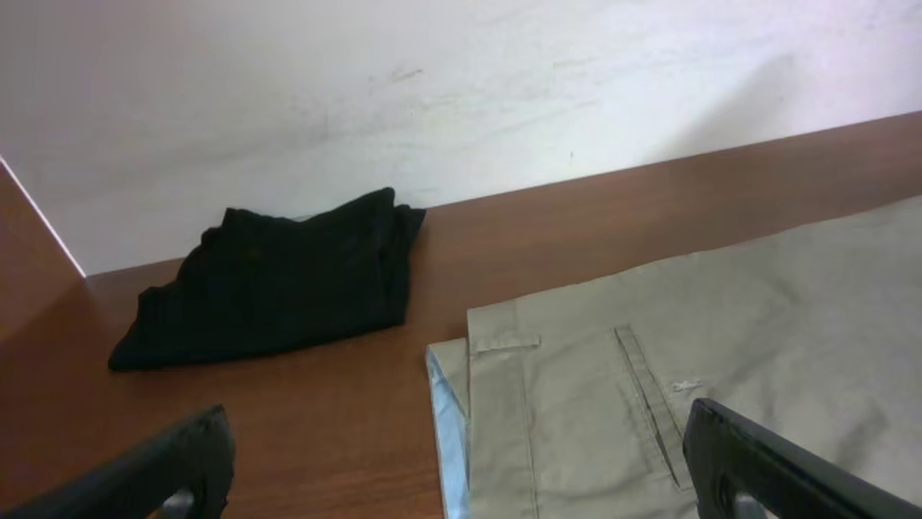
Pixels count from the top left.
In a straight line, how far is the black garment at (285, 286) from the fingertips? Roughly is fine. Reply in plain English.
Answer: The black garment is located 43 centimeters from the end effector's fingertips.
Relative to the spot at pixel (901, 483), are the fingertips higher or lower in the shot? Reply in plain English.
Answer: In the shot, the fingertips appear higher than the spot at pixel (901, 483).
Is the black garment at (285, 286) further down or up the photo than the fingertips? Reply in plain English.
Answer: In the photo, the black garment at (285, 286) appears further up.
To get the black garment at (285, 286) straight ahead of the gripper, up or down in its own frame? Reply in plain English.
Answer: In gripper coordinates, pointing straight at the black garment at (285, 286) requires the gripper to move down.
